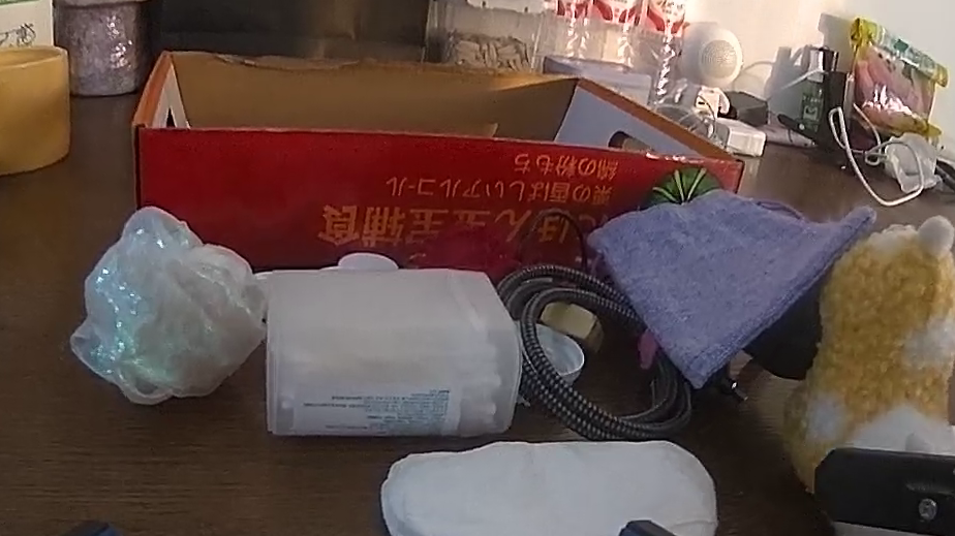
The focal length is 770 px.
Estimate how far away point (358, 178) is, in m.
0.357
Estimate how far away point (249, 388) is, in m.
0.286
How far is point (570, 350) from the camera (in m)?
0.297
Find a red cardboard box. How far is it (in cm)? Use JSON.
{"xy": [297, 163], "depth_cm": 34.8}
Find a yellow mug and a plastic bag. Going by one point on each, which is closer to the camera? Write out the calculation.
Yellow mug: at (3, 103), depth ≈ 44.9 cm
Plastic bag: at (176, 308), depth ≈ 24.7 cm
Comparison: 24.7 < 44.9
Closer to the camera: plastic bag
